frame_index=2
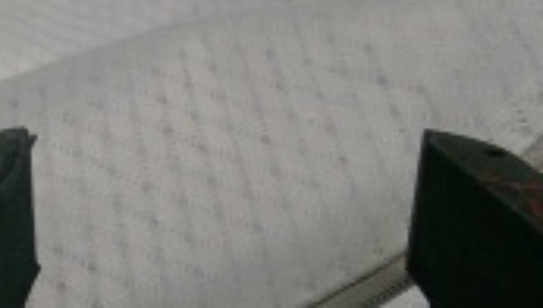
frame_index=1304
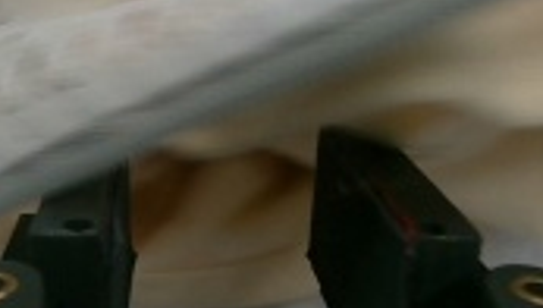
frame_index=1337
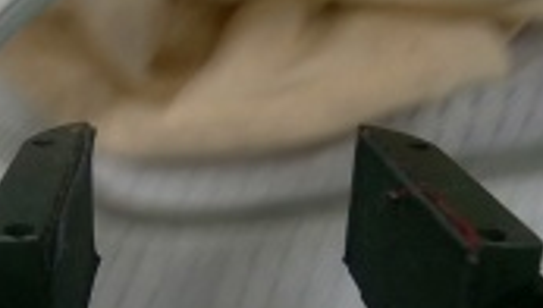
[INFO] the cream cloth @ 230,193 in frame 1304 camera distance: 12.5 cm.
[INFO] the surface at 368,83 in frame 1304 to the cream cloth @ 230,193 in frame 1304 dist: 4.2 cm.
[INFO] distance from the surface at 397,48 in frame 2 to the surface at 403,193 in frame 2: 4.8 cm.
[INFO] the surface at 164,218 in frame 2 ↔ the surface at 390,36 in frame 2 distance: 8.3 cm.
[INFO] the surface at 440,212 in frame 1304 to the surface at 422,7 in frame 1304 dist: 2.3 cm.
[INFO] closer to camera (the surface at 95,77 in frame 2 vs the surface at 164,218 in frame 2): The surface at 164,218 in frame 2.
